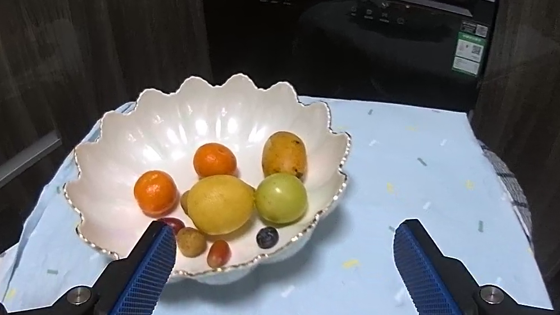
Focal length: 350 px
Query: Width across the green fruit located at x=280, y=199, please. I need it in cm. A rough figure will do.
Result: 5 centimetres
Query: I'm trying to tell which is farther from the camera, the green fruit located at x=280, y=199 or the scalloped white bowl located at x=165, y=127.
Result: the scalloped white bowl
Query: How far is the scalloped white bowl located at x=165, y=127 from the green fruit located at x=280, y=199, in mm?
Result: 189 millimetres
